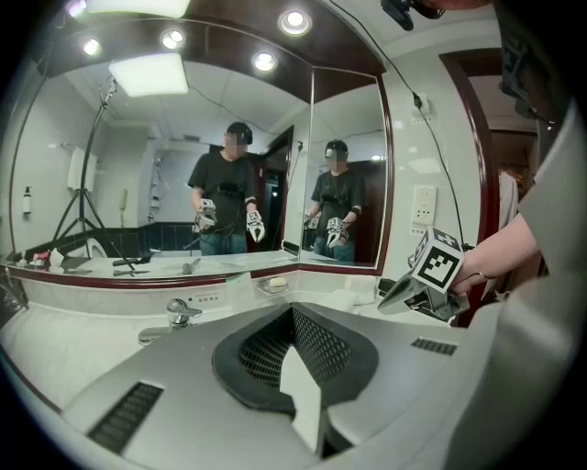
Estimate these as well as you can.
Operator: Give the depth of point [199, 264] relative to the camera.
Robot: 49.3 cm
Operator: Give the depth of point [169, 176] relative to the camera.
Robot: 165.6 cm
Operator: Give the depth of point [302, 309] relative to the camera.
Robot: 9.8 cm
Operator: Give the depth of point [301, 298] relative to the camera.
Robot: 53.5 cm
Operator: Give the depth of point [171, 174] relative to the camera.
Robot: 167.2 cm
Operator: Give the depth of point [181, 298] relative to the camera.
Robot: 33.6 cm
